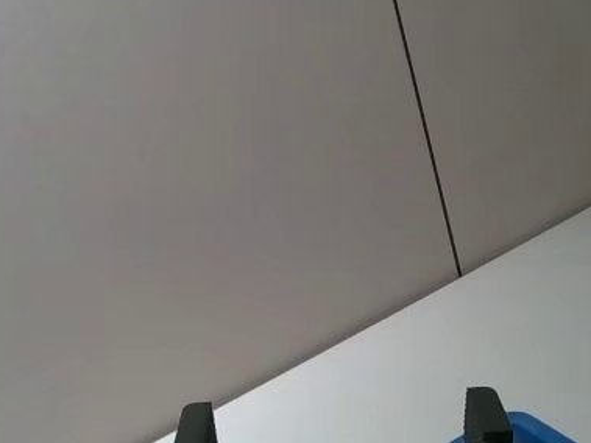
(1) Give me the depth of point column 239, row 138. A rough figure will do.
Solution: I'd estimate 53 centimetres.
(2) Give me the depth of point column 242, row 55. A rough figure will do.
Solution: I'd estimate 52 centimetres.
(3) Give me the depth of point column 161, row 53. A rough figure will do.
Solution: I'd estimate 49 centimetres.
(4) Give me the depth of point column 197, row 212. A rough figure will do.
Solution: I'd estimate 53 centimetres.
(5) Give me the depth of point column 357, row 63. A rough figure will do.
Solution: I'd estimate 57 centimetres.
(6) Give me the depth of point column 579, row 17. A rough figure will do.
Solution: I'd estimate 66 centimetres.
